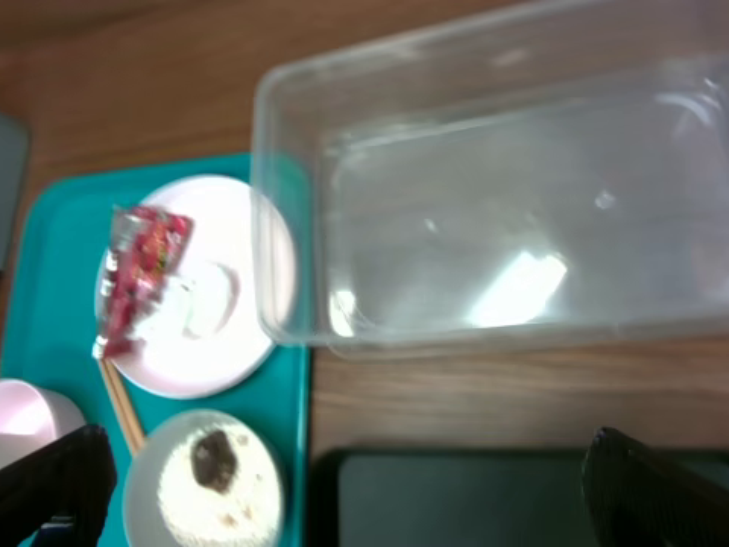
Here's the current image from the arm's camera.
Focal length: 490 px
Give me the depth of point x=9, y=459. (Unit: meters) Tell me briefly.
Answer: Depth: 0.337 metres.
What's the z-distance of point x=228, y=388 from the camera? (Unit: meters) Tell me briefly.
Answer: 0.396 metres from the camera.
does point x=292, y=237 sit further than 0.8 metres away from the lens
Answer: no
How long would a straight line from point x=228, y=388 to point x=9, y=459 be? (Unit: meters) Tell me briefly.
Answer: About 0.158 metres, straight-line.
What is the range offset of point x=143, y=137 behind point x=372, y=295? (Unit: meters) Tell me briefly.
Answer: Point x=143, y=137 sits 0.106 metres further back.
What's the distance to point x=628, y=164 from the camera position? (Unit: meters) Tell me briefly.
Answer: 0.352 metres, roughly.
